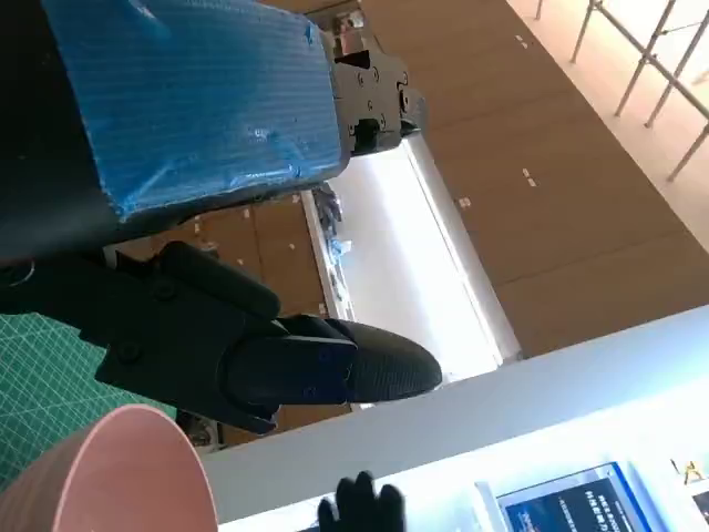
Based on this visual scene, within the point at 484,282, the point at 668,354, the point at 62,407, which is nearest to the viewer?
the point at 62,407

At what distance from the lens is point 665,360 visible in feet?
3.259

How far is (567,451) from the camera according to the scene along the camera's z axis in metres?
1.046

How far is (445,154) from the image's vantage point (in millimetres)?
2262

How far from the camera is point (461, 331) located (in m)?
2.008

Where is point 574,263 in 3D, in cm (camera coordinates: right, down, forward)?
(96.8, -2.5, 189.0)

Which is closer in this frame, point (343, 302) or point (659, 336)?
point (659, 336)

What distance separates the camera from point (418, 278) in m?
2.153

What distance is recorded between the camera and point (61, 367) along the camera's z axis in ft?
1.219

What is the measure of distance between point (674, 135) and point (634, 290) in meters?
1.243

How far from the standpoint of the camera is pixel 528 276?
190.5 cm

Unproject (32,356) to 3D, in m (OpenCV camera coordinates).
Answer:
(-0.256, 0.070, 0.343)

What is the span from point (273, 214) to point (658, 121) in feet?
7.425

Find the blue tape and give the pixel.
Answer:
[189,100]

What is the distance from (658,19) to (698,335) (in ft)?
8.157

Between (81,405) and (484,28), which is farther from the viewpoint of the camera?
(484,28)

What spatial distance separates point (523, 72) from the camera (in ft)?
7.893

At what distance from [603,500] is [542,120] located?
1857 millimetres
